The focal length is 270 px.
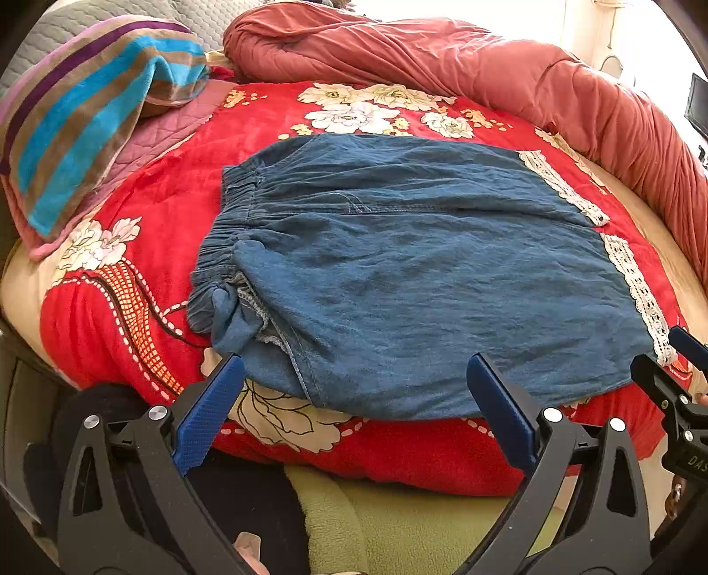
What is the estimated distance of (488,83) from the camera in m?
0.473

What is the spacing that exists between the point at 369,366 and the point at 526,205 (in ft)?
0.822

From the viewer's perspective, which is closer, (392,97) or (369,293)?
(369,293)

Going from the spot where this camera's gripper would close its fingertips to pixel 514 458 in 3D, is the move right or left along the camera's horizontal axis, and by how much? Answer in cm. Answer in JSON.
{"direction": "right", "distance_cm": 4.9}

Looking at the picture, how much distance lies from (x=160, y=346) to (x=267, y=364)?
0.092m

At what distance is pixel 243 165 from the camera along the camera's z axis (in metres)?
0.267

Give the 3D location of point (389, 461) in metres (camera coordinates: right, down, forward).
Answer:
(0.022, 0.111, 0.142)

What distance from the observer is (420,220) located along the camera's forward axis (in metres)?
0.228

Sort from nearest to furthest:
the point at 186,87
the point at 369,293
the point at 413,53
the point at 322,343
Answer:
the point at 322,343
the point at 369,293
the point at 186,87
the point at 413,53

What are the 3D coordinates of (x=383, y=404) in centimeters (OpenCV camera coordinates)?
(1.6, 6.3, 13.1)

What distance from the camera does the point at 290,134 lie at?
36.0cm

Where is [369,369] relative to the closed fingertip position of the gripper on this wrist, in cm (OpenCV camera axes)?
(0.8, 1.1, 1.1)

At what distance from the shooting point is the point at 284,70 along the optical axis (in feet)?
1.817

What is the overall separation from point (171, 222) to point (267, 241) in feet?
0.441

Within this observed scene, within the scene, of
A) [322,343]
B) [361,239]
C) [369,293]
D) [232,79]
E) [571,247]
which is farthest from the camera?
[232,79]

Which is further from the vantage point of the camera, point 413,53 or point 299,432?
point 413,53

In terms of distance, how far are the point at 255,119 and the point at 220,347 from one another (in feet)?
1.456

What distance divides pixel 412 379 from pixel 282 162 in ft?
0.855

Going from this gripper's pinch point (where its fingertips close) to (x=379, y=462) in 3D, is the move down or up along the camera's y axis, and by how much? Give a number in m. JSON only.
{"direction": "down", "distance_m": 0.077}

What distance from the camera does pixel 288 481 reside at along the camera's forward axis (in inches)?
5.63

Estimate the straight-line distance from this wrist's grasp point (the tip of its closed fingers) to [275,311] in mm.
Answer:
50

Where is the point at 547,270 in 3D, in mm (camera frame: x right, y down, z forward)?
(175, -11, 203)

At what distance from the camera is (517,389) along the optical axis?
7.4 centimetres

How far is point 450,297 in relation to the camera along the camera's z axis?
7.23 inches

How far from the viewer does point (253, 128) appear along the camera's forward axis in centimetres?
38.4

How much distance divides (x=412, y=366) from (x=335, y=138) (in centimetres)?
27.8
